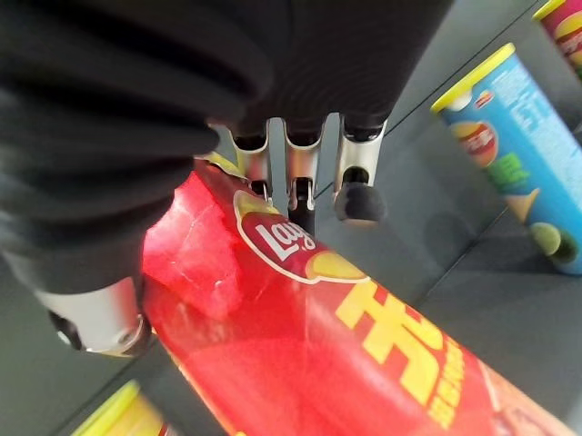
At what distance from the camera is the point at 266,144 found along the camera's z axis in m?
0.137

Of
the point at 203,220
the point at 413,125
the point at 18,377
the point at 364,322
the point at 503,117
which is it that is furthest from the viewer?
the point at 413,125

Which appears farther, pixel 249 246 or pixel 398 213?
pixel 398 213

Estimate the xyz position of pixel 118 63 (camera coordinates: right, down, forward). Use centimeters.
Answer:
(-2.5, -2.7, 4.6)

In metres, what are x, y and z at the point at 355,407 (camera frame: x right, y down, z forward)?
(0.019, 0.044, 0.071)

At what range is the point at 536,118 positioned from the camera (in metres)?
0.204

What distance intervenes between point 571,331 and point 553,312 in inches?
1.05

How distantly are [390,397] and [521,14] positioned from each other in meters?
0.720

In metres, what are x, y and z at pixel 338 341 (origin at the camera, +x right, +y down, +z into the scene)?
(0.017, 0.030, 0.078)

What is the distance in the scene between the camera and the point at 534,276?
0.269 meters

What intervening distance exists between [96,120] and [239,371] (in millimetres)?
68

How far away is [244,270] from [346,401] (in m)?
0.047

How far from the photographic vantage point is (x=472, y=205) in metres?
0.447

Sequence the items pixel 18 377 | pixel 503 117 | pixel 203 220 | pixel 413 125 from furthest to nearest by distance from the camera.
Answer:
1. pixel 413 125
2. pixel 18 377
3. pixel 503 117
4. pixel 203 220

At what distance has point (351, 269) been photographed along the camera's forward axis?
0.323 feet

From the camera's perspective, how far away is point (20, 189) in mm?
52

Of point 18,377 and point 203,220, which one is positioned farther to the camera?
point 18,377

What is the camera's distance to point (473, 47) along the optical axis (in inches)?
18.35

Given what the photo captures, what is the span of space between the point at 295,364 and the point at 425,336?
3.9 cm

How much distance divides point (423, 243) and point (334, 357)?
1.352ft

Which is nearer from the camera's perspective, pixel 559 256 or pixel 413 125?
pixel 559 256

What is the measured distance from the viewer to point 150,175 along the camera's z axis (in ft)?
0.211

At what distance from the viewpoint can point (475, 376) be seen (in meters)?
0.075
